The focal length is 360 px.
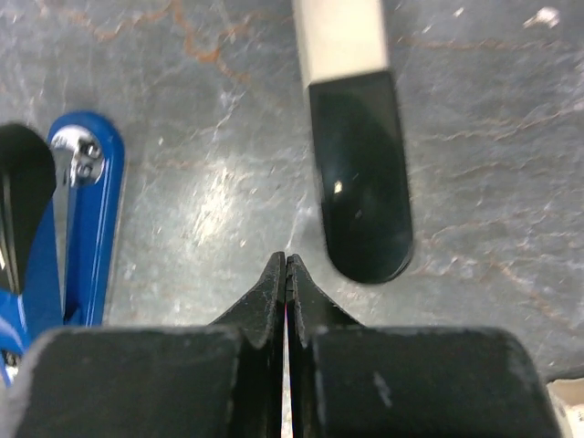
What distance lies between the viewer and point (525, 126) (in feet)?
0.476

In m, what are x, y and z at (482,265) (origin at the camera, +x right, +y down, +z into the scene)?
(0.089, 0.021, 0.164)

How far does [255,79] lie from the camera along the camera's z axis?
0.156 meters

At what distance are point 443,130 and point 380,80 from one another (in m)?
0.062

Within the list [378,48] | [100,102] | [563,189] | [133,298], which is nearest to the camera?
[378,48]

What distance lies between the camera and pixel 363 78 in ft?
0.336

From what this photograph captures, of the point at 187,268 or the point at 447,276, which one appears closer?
the point at 447,276

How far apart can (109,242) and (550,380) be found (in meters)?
0.234

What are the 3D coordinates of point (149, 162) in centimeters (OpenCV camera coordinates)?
(-6.9, -2.8, 17.5)

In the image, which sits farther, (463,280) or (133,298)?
(133,298)

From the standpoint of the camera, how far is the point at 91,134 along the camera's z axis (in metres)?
0.165

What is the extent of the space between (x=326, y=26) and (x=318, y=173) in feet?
0.140

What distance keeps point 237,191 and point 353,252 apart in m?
0.082

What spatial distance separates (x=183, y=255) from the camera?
7.32 inches

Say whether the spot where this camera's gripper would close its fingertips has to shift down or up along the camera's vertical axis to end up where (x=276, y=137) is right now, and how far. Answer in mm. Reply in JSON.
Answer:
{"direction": "up", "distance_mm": 55}

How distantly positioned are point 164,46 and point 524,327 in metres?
0.211

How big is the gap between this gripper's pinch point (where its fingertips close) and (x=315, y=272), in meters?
0.033

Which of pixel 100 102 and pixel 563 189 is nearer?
pixel 563 189

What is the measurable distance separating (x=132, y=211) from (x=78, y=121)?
4.9cm

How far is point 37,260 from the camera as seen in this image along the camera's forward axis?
0.148 m

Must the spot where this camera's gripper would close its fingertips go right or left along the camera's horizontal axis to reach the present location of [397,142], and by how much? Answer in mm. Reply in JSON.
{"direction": "right", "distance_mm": 33}

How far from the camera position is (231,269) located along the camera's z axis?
0.184 meters

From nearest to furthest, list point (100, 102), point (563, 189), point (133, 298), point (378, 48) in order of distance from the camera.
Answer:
point (378, 48)
point (563, 189)
point (100, 102)
point (133, 298)

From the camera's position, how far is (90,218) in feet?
0.584

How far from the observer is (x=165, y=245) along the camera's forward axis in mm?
186

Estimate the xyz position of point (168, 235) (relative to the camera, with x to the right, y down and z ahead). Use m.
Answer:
(-0.063, 0.008, 0.184)

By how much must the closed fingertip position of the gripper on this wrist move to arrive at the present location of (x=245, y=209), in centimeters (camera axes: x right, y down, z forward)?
(-1.9, -2.3, 2.4)
